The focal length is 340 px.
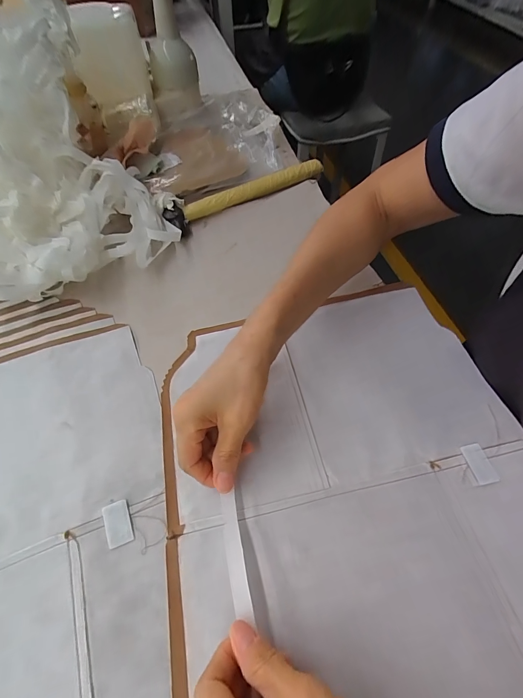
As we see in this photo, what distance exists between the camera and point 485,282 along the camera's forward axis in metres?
0.337

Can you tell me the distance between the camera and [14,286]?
0.361 meters

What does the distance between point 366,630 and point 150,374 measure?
0.286 metres

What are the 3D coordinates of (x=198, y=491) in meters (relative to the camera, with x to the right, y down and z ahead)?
(-0.054, 0.123, 0.289)

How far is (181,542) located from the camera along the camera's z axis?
0.265m

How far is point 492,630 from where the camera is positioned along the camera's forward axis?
232mm

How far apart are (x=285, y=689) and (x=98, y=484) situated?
0.200 metres

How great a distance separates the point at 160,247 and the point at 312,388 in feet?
0.900

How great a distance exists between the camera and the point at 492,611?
237mm

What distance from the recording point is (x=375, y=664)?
22.3 centimetres

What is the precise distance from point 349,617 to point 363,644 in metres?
0.016

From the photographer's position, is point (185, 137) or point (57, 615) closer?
point (57, 615)

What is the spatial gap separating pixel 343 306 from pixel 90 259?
30.5 centimetres

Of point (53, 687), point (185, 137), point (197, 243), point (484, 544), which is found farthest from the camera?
point (185, 137)

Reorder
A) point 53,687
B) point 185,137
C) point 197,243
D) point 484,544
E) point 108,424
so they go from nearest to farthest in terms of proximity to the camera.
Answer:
point 53,687 → point 484,544 → point 108,424 → point 197,243 → point 185,137

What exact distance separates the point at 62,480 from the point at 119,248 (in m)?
0.278

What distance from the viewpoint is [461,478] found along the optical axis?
0.284 m

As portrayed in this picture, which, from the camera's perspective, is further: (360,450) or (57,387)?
(57,387)

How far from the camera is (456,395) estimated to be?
0.332m

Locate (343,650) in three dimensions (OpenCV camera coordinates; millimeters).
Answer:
(55, 204, 227)

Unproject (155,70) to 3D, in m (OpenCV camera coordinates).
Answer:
(-0.200, -0.526, 0.635)

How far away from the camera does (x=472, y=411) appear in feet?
1.047

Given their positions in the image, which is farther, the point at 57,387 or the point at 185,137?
the point at 185,137
